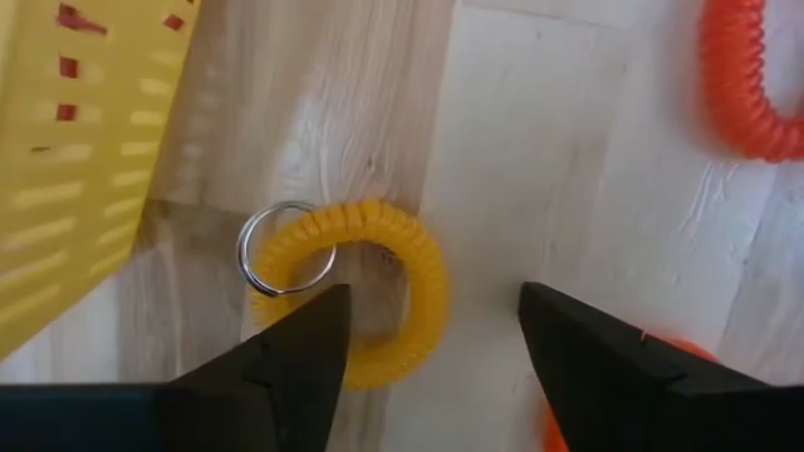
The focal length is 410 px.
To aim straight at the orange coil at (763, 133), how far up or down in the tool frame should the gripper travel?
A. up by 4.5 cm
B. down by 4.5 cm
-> A
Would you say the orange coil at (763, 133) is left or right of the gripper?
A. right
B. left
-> A
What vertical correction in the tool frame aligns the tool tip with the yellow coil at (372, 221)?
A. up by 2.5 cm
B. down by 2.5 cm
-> A
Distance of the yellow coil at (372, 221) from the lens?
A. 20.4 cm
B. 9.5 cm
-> B
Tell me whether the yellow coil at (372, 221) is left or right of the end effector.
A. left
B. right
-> A
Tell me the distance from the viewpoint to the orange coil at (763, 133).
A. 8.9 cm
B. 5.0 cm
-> A
